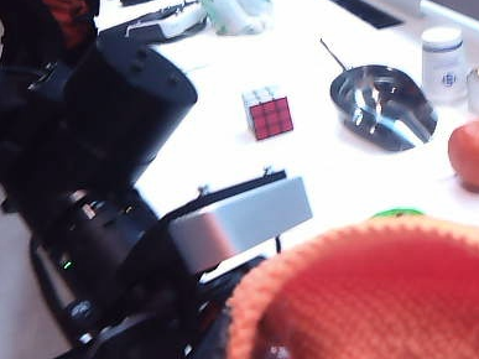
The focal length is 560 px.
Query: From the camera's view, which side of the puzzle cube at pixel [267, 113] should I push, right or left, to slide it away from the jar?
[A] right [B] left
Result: [A] right
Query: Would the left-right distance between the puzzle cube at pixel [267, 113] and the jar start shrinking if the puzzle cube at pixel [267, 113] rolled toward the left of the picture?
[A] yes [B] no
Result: [B] no
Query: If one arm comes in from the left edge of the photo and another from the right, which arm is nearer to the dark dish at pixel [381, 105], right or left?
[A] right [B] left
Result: [A] right
